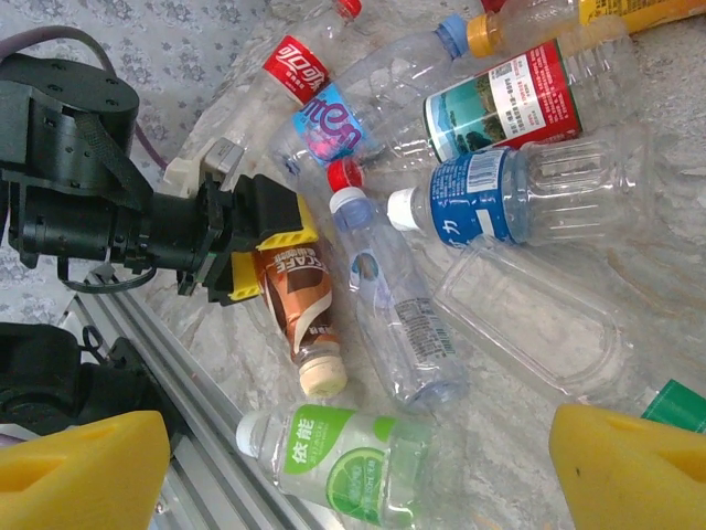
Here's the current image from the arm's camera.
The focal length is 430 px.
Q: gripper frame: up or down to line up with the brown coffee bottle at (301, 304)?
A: down
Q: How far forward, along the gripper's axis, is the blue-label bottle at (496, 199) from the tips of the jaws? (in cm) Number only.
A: 17.1
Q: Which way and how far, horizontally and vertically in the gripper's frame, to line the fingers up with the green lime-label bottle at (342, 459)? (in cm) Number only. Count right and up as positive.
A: [-0.7, -13.2]
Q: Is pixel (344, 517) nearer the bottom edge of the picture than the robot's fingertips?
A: yes
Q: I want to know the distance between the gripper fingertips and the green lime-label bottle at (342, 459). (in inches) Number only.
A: 6.6
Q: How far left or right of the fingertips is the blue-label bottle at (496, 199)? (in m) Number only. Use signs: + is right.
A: 0.082
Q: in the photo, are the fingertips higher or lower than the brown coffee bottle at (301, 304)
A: lower
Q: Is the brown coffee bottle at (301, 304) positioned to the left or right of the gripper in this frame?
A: left
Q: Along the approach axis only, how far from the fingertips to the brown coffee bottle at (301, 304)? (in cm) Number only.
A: 21.3
